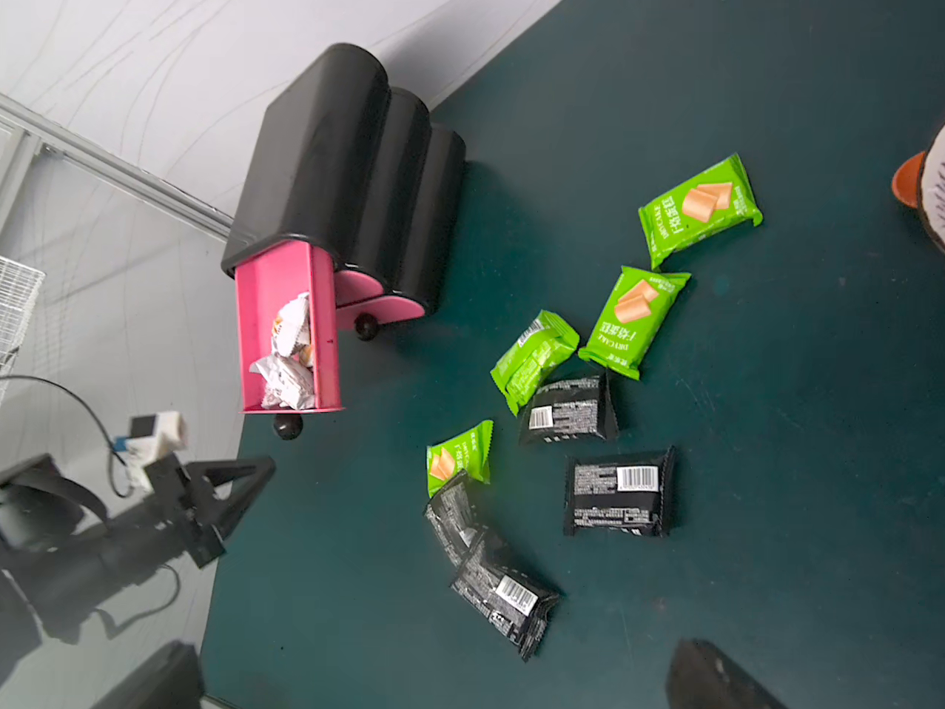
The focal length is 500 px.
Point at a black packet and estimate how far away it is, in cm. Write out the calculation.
Position in the image: (619, 486)
Edges: (565, 491), (673, 491)
Size in pixels = 673 - 565 = 108 px
Physical size ≈ 7.2 cm
Depth = focal length * physical size / size in pixels = 500 * 7.2 / 108 = 33.3 cm
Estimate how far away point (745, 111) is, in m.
0.363
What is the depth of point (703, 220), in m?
0.351
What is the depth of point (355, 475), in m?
0.577
